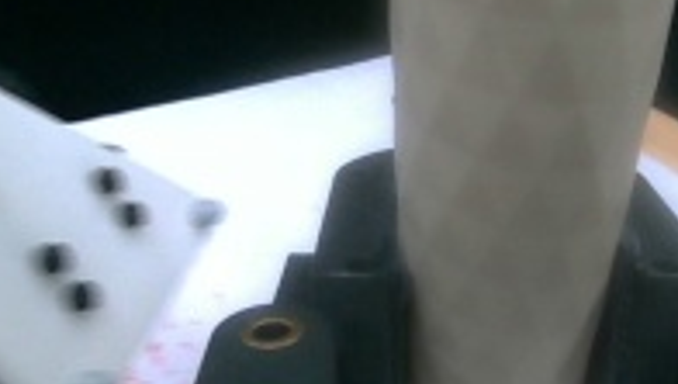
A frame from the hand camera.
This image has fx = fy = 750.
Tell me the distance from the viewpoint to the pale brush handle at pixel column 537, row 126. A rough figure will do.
Its depth is about 6 centimeters.
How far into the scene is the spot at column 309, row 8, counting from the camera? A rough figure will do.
About 113 centimeters.
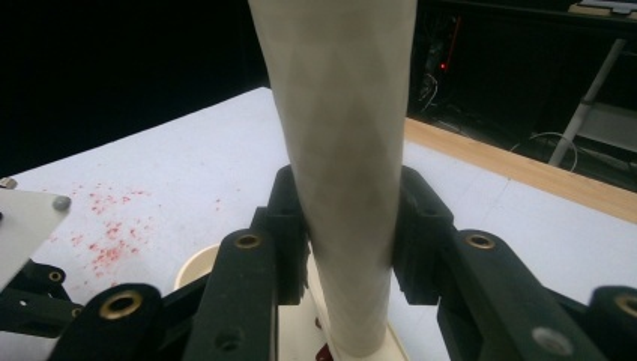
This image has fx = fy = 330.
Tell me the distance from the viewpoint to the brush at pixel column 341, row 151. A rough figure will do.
Its depth is about 6 centimeters.
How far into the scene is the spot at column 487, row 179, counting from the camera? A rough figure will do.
About 35 centimeters.
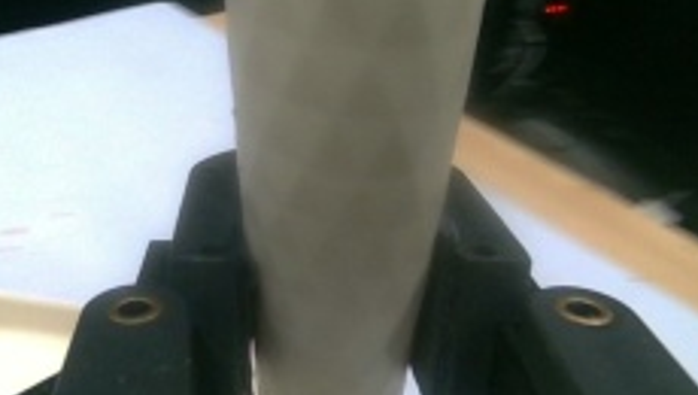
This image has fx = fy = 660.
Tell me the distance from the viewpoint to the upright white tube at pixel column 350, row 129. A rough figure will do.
Its depth is about 6 centimeters.
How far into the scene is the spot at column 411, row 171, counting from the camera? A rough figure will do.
About 7 centimeters.
